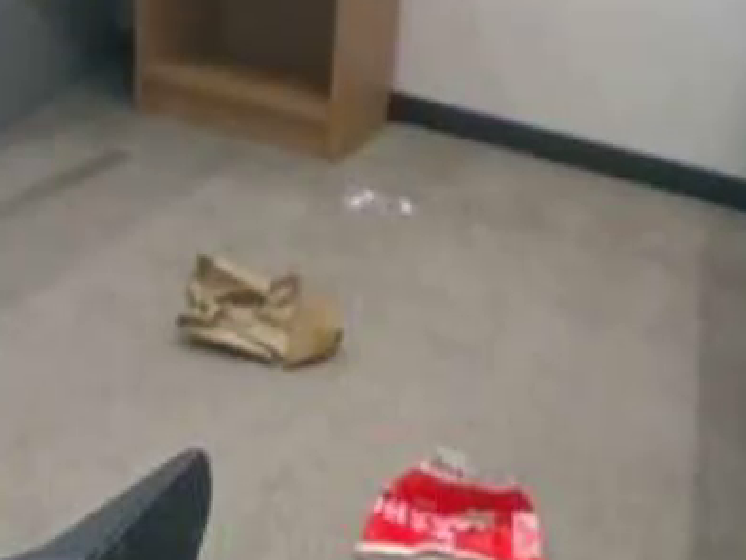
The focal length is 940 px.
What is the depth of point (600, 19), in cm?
185.5
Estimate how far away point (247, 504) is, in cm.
85.6
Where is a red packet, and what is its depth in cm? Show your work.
Pixel: (437, 521)
Edge pixels: (375, 503), (542, 540)
Apparent span = sqrt((542 - 375)^2 + (540 - 503)^2) = 171 px
Physical span: about 15.4 cm
Distance from the camera = focal length * physical span / apparent span = 940 * 15.4 / 171 = 84.7 cm
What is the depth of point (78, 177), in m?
1.43
